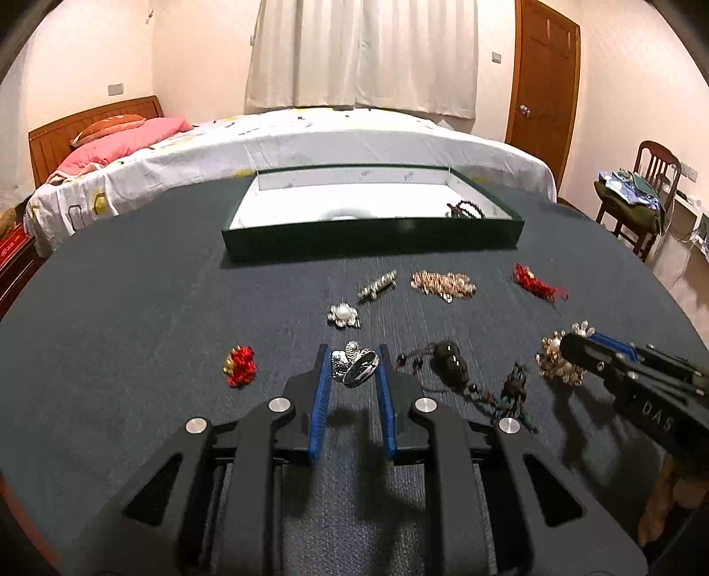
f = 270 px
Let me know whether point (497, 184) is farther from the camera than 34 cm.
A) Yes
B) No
A
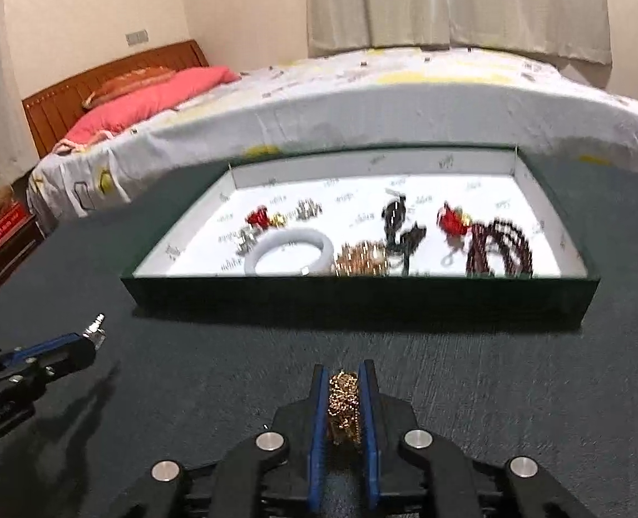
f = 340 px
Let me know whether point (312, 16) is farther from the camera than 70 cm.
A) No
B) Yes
B
